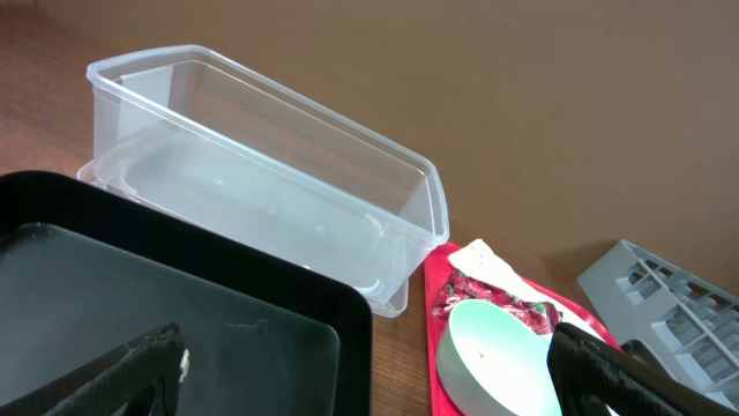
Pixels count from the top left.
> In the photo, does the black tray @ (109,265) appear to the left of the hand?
yes
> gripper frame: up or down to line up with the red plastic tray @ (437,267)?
down
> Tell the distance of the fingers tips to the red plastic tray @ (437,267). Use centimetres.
39.2
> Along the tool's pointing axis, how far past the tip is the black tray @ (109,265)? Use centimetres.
15.5
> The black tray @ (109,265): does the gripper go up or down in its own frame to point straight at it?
down
